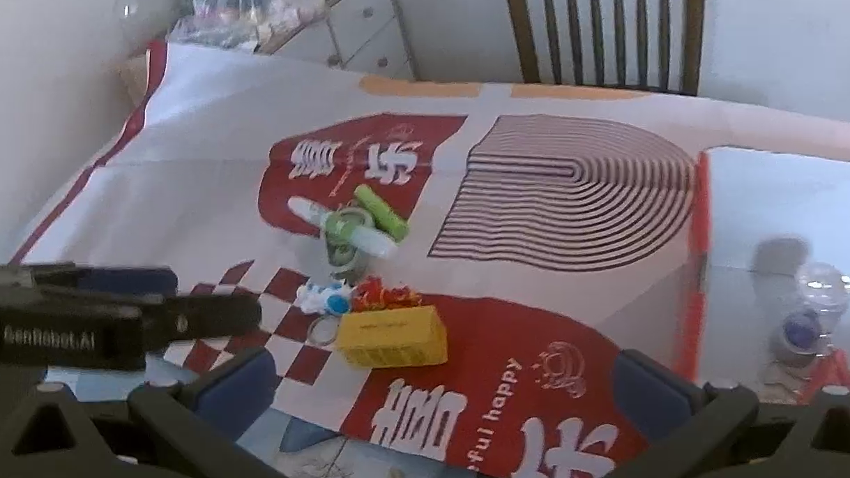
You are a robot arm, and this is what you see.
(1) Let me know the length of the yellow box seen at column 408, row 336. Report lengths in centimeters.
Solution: It's about 8 centimeters long.
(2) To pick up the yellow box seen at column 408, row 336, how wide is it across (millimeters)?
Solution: My estimate is 41 millimeters.
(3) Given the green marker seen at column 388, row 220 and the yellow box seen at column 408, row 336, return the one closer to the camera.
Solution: The yellow box.
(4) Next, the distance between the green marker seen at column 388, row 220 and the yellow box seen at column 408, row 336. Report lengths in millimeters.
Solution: It's about 151 millimeters.
